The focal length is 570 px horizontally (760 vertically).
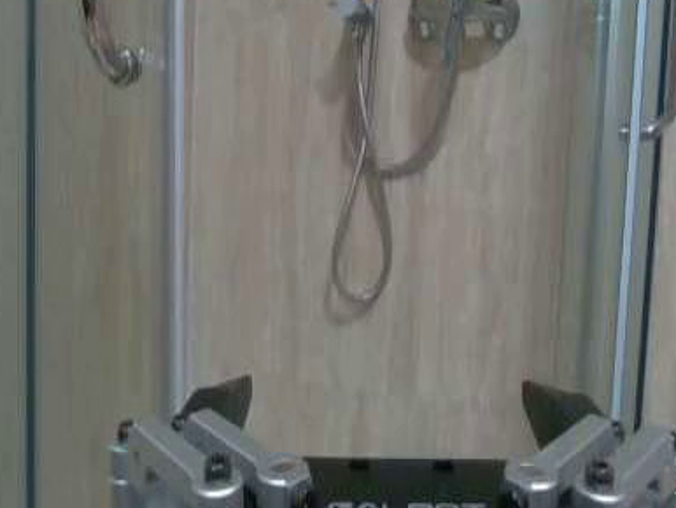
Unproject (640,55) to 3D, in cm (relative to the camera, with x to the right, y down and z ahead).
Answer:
(33.1, -16.3, 59.7)

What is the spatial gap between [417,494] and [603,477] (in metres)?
0.042

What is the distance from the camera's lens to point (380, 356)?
1080mm

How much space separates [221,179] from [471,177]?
492mm

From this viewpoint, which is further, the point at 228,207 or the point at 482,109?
the point at 228,207

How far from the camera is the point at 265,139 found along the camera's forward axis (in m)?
1.120

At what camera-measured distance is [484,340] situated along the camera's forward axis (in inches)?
40.64

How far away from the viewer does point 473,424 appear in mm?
1043

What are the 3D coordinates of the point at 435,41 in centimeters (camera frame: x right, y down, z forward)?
(18.2, -29.7, 103.3)

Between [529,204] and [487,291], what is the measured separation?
0.140m

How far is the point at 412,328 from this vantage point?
1064 mm

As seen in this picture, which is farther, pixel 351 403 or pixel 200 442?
pixel 351 403

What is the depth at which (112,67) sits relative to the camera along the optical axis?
368 millimetres

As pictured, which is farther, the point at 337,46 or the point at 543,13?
the point at 337,46

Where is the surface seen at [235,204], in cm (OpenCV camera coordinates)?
(-20.1, -7.6, 113.8)

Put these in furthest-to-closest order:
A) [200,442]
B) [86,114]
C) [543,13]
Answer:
[543,13] → [86,114] → [200,442]

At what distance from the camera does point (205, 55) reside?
1143 mm

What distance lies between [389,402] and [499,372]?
208 millimetres

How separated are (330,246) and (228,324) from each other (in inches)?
9.47

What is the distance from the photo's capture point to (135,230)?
0.394 meters

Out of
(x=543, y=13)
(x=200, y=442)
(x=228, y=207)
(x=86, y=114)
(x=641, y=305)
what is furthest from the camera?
(x=228, y=207)

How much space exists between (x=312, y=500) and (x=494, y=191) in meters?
0.939

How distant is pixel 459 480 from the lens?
13.8cm
